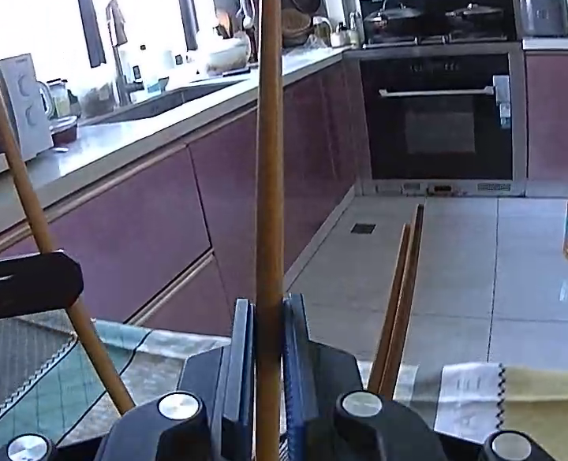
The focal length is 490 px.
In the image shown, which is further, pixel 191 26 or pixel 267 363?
pixel 191 26

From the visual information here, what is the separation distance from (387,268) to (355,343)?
475 millimetres

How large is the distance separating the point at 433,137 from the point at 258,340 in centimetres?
239.5

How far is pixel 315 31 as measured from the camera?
262.9 centimetres

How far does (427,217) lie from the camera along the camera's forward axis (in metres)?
2.27

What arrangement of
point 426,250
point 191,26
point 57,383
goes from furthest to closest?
point 191,26 > point 426,250 > point 57,383

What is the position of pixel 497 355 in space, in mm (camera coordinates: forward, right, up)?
(1360, 657, -391)

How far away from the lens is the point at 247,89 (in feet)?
4.91

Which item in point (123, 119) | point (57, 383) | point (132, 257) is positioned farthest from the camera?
point (123, 119)

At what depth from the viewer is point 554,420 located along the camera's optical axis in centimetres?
29.9

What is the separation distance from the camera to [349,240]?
2188 millimetres

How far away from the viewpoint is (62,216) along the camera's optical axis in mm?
858

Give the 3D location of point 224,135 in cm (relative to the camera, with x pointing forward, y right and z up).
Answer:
(140.2, -17.5, 28.0)

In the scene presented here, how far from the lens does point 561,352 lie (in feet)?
4.25

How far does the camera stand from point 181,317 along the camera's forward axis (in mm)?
1224

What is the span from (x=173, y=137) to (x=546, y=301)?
1.35 metres

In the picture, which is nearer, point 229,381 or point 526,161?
point 229,381

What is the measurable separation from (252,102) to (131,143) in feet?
2.03

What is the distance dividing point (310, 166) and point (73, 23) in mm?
1150

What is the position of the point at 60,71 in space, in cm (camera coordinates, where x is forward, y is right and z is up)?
(159.7, -83.2, 58.4)

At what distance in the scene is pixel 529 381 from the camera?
33.6cm

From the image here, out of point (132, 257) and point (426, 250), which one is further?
point (426, 250)

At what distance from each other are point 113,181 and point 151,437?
98.6cm
